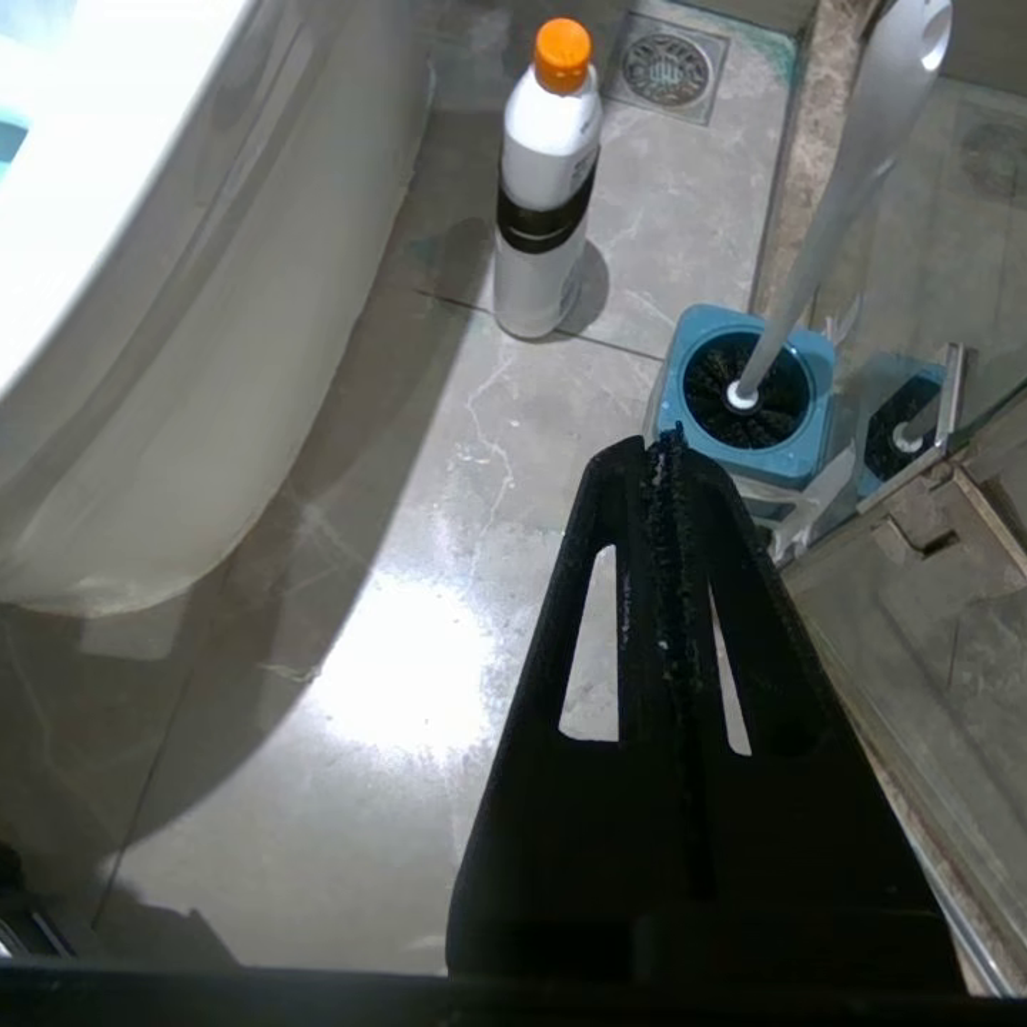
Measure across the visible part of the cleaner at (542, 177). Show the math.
Real span ≈ 5.9 cm
Endpoints: (500, 174), (594, 182)
Apparent span = √((594 - 500)² + (182 - 174)²) = 94 px
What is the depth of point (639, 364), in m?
0.730
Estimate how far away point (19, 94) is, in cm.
49.3
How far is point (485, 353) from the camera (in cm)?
71.5
